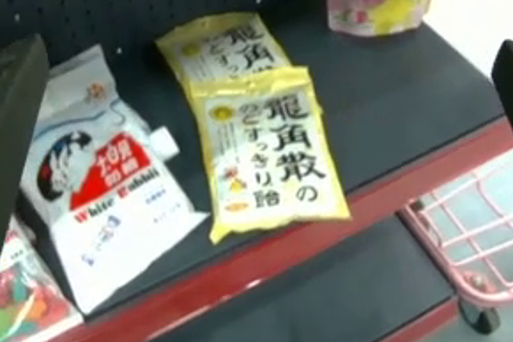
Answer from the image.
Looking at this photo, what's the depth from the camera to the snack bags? Approximately 58.9 centimetres
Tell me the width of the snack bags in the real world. Approximately 12.3 centimetres
